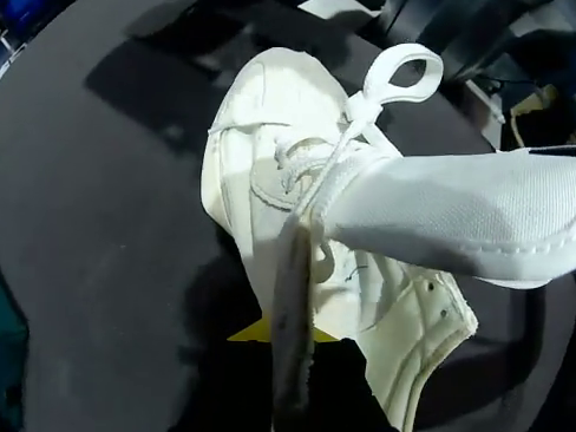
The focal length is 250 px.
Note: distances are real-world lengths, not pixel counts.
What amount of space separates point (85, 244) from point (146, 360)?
0.439 feet

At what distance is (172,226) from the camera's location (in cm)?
21.5

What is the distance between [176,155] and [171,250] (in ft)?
0.311

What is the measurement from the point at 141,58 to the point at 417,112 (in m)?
0.386

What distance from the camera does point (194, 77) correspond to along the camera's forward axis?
25.1 cm

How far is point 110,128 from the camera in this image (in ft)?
0.741

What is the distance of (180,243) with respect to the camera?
0.699 feet

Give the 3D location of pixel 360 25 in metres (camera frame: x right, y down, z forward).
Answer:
(0.235, -0.641, 0.630)

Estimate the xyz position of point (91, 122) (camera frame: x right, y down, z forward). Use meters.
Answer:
(-0.246, -0.120, 0.224)

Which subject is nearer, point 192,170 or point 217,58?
point 192,170

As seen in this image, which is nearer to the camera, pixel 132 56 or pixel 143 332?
pixel 143 332

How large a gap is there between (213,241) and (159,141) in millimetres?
123

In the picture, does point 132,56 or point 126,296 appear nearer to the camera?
point 126,296

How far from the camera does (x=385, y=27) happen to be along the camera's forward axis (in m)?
0.538

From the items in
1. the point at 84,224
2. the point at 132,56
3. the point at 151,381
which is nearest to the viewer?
the point at 151,381

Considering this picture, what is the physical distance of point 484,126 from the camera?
606 mm

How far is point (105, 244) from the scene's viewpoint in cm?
20.1

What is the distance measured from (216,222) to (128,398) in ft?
0.718

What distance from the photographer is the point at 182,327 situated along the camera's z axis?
198 millimetres

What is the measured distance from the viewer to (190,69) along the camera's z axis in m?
0.254

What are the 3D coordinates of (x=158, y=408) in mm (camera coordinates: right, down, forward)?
(-135, 195, 173)

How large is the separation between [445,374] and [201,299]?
0.293 metres

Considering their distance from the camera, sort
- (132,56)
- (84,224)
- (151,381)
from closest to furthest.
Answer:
(151,381) < (84,224) < (132,56)
